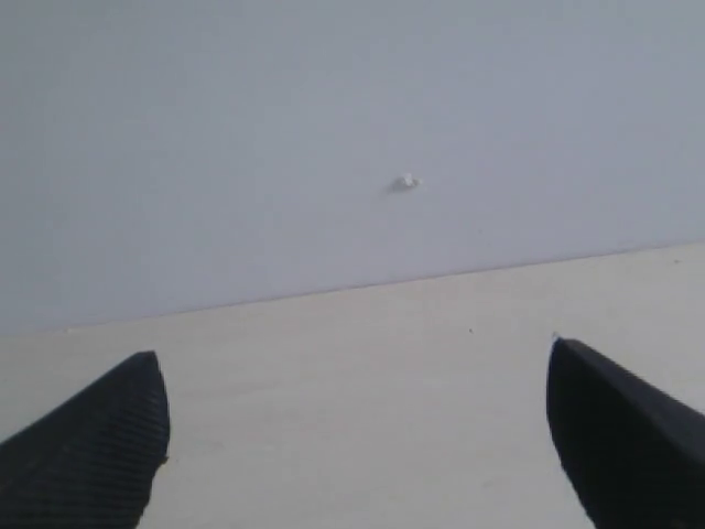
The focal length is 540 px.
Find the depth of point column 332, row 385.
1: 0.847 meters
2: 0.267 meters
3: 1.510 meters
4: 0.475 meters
4
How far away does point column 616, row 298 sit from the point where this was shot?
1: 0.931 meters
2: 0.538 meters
2
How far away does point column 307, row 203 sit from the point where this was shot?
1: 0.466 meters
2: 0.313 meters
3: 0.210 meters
1
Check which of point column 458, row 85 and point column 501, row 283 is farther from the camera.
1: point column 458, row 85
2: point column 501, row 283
2
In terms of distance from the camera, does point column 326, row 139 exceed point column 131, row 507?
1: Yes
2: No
1
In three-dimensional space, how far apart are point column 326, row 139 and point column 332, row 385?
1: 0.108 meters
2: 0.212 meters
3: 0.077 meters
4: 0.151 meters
2
